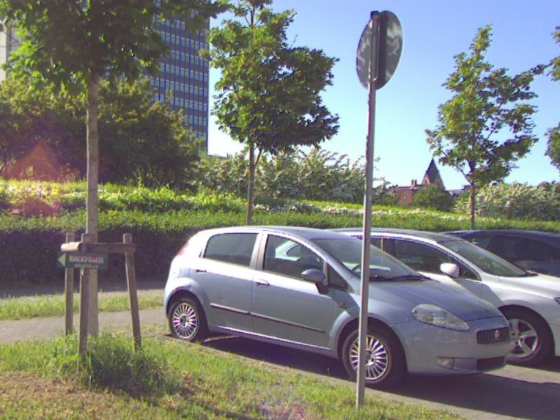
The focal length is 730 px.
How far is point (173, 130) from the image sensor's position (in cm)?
4113

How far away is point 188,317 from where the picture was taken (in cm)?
894

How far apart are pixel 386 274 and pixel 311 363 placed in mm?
1234

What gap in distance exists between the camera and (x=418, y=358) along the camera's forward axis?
7.28 metres

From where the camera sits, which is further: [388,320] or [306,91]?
[306,91]

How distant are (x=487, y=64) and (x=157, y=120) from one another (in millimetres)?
18782

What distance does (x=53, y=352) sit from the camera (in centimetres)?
624

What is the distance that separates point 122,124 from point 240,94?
21464 millimetres

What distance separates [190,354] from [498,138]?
54.9 feet

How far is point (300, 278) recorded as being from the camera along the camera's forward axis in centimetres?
805

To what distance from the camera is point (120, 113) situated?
103 feet

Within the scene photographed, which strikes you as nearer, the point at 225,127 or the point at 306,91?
the point at 306,91

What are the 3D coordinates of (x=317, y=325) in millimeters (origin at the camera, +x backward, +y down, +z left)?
(-8025, 1192, -373)

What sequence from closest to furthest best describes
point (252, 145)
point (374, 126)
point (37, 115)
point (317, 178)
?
point (374, 126), point (252, 145), point (37, 115), point (317, 178)

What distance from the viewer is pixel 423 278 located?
8.09 meters

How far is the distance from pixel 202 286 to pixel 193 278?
0.65ft

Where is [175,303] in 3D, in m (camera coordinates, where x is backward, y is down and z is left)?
(-9.13, 1.13, 1.31)

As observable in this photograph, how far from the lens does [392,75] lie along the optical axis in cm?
607

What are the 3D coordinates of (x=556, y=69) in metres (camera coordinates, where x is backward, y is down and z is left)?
(-18.03, -2.93, -5.83)

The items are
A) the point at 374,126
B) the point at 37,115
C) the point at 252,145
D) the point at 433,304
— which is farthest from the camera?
the point at 37,115

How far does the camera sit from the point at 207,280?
346 inches

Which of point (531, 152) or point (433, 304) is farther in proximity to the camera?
point (531, 152)

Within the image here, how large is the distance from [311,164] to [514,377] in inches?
1656
